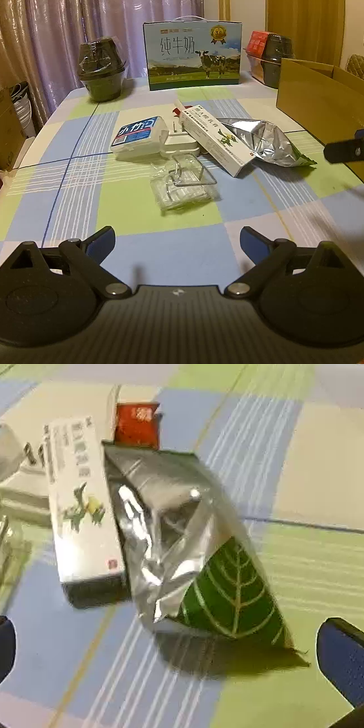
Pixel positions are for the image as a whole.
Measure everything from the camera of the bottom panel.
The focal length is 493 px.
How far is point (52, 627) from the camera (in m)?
0.278
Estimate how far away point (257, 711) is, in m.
0.227
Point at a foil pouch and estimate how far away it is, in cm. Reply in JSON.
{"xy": [187, 537], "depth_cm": 26.9}
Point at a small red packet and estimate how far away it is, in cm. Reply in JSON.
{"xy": [137, 422], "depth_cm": 41.4}
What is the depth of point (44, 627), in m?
0.278
